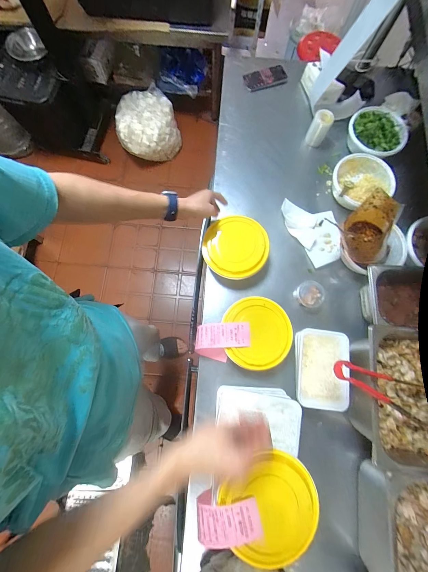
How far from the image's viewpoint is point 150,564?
3.646ft

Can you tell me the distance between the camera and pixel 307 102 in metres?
0.790

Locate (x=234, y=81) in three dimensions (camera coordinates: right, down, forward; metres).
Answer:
(0.070, -0.692, 0.817)

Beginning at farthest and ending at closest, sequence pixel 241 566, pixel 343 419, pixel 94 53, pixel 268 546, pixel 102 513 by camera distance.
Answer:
1. pixel 94 53
2. pixel 343 419
3. pixel 241 566
4. pixel 268 546
5. pixel 102 513

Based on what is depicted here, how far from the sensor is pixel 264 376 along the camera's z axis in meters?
0.609

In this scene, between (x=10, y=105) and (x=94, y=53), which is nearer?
(x=10, y=105)

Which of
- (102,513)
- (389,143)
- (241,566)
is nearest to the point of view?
(102,513)

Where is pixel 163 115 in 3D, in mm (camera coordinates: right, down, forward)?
(-311, -1057, 1502)

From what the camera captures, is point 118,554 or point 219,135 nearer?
point 219,135

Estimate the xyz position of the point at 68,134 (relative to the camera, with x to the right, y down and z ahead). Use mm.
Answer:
(-929, -966, 1547)

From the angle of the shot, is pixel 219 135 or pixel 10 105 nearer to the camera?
pixel 219 135

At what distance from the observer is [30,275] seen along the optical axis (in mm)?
258

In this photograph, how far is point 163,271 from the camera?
1.486 meters

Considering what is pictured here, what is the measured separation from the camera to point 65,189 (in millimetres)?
407

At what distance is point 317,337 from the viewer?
1.837ft

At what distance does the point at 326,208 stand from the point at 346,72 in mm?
558

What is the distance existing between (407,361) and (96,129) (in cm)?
196.2

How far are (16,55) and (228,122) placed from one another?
1412mm

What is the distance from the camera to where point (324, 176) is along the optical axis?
0.755 metres

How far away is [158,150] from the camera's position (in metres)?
1.598

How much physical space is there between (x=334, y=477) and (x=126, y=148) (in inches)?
75.55

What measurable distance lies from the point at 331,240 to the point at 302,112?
438 mm

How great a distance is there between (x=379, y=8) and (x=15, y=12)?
1644 millimetres
